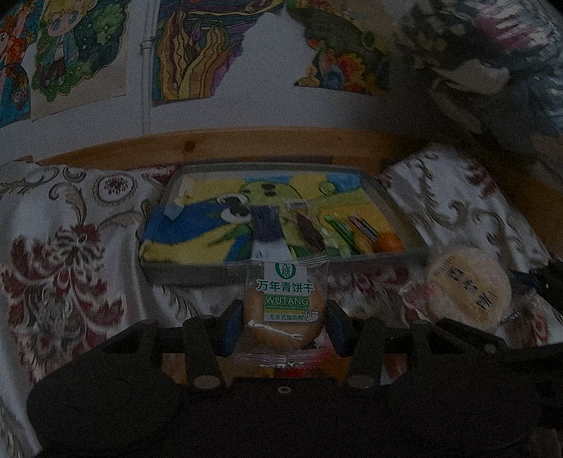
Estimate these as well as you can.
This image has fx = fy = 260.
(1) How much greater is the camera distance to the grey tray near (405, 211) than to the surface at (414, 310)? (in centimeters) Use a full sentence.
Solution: Compared with the surface at (414, 310), the grey tray near (405, 211) is farther from the lens by 9.5 centimetres.
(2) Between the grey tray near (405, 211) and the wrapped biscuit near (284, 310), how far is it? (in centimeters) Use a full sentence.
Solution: Taking depth into account, the wrapped biscuit near (284, 310) and the grey tray near (405, 211) are 31.6 centimetres apart.
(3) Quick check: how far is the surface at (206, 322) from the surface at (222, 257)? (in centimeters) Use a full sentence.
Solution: The surface at (222, 257) lies at a distance from the surface at (206, 322) of about 22.2 centimetres.
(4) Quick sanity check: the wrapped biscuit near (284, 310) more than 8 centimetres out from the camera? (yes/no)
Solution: yes
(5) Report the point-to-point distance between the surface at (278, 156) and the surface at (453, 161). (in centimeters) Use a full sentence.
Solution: The estimated distance from the surface at (453, 161) to the surface at (278, 156) is 33.3 centimetres.
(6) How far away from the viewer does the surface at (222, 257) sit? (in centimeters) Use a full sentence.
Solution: The surface at (222, 257) sits 31.8 centimetres from the camera.
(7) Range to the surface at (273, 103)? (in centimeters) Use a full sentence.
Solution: The estimated depth of the surface at (273, 103) from the camera is 48.2 centimetres.
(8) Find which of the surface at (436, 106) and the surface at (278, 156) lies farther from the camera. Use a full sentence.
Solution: Looking at the surface at (436, 106) and the surface at (278, 156), the one further back is the surface at (436, 106).
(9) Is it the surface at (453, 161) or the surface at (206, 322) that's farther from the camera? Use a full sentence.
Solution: Of the surface at (453, 161) and the surface at (206, 322), the more distant from the viewpoint is the surface at (453, 161).
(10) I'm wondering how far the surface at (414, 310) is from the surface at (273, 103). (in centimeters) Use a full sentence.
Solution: The segment joining the surface at (273, 103) and the surface at (414, 310) has a length of 45.2 centimetres.
